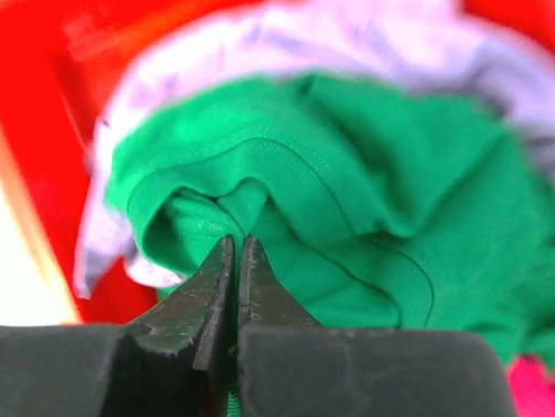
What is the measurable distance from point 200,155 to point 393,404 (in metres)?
0.147

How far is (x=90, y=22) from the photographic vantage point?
0.830ft

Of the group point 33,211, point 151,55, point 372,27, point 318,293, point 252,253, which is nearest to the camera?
point 252,253

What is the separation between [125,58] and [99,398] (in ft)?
0.926

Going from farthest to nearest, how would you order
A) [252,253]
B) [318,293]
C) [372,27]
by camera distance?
1. [372,27]
2. [318,293]
3. [252,253]

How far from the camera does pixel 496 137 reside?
0.630 ft

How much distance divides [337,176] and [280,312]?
0.092m

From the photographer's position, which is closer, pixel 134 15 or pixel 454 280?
pixel 454 280

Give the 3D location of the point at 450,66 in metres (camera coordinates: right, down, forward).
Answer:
(0.086, -0.071, 0.222)

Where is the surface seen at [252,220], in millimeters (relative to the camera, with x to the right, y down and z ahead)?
(-10, 4, 164)

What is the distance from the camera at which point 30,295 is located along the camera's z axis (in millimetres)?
294

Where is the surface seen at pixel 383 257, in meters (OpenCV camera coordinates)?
(0.042, 0.019, 0.180)

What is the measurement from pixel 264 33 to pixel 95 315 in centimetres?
17.3

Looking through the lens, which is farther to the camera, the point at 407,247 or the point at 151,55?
the point at 151,55

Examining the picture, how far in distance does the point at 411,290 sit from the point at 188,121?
0.113 m

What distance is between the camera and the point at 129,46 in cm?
27.6

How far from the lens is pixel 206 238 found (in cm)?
17.2

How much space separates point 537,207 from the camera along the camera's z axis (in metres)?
0.199

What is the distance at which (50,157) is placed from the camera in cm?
24.1

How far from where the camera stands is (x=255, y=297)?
94mm

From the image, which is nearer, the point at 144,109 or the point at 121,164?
the point at 121,164

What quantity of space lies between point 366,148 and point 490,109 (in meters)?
0.071

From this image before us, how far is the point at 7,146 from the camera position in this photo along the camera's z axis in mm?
210
